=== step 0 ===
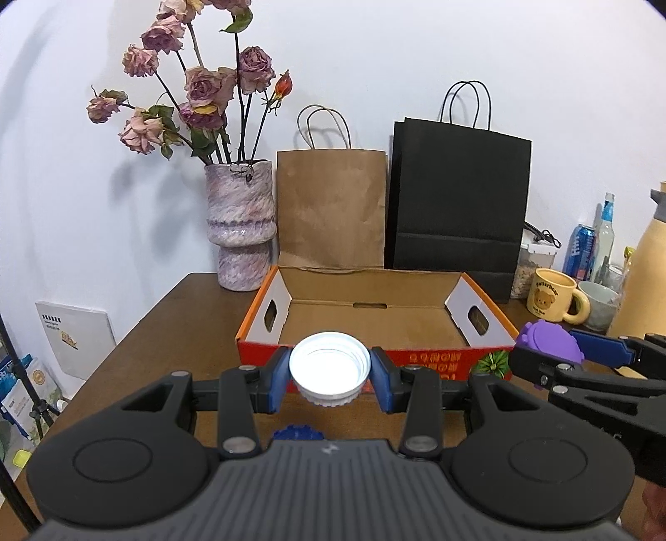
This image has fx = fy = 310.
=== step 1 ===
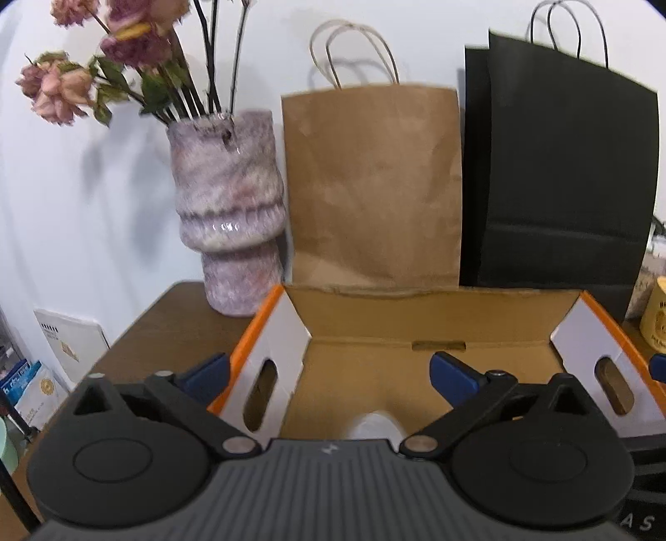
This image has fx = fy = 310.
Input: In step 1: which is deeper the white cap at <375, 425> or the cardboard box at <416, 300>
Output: The cardboard box.
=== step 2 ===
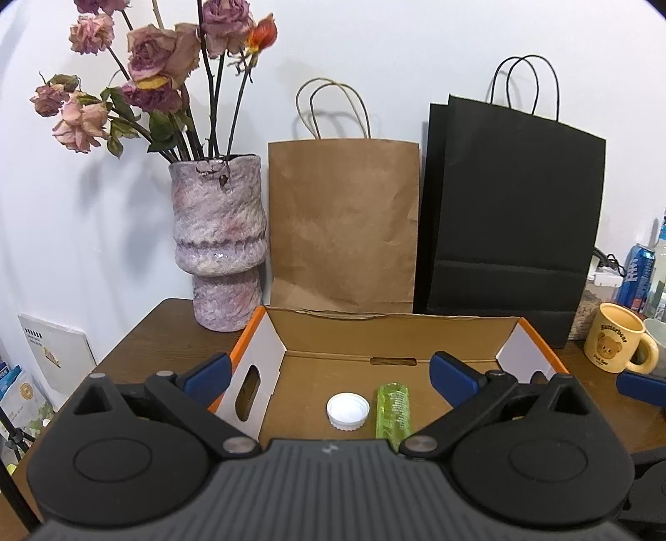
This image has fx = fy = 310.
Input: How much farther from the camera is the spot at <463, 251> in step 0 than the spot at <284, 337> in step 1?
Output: 25.8 cm.
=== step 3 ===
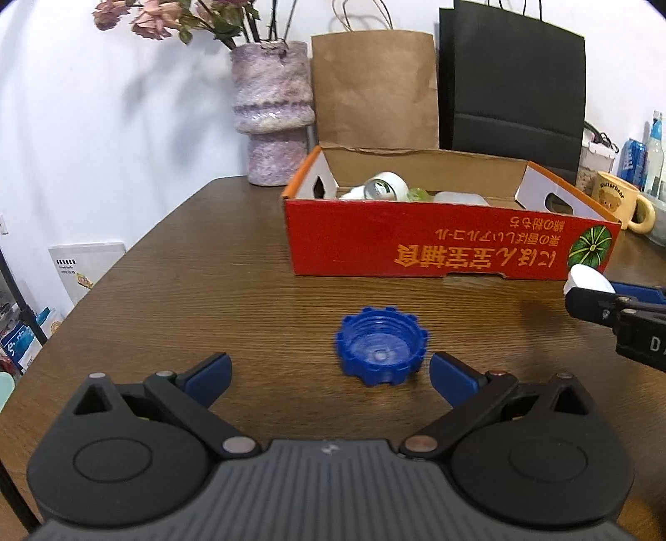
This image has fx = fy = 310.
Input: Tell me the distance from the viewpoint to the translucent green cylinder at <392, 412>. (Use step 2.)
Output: About 26.4 cm.
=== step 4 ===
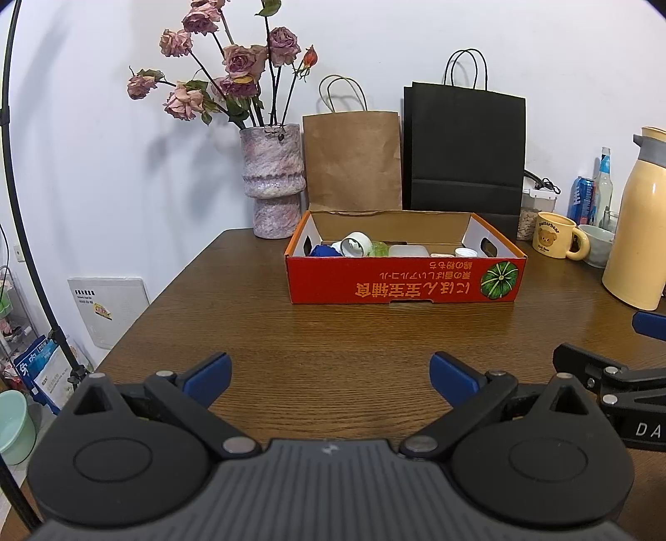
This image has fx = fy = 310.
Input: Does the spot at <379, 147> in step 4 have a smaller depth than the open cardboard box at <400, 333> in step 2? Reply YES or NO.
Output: NO.
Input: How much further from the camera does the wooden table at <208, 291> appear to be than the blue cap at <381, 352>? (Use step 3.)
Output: About 8.0 cm.
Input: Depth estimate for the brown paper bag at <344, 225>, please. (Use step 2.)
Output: About 40.0 cm.
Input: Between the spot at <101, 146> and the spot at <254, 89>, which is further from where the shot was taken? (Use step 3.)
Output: The spot at <101, 146>.
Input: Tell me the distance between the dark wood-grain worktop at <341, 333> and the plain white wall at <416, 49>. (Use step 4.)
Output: About 63.2 cm.
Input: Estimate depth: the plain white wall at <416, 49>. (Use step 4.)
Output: About 54.2 cm.
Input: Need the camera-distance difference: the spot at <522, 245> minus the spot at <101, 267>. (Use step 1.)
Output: About -25.4 cm.
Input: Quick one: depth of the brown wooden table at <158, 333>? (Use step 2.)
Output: About 41.2 cm.
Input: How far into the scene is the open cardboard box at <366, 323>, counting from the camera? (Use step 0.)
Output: About 49.0 cm.
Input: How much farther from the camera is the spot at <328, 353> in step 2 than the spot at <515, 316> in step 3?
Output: 16.7 cm.
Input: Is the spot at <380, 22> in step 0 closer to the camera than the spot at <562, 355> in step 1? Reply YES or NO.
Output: NO.
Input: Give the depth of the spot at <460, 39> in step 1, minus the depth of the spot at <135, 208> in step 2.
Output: -20.3 cm.
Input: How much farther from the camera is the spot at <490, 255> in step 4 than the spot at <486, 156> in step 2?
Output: 15.9 cm.
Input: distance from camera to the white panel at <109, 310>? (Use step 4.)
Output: About 92.3 cm.
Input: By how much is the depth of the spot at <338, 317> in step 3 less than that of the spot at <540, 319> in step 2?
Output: 14.9 cm.
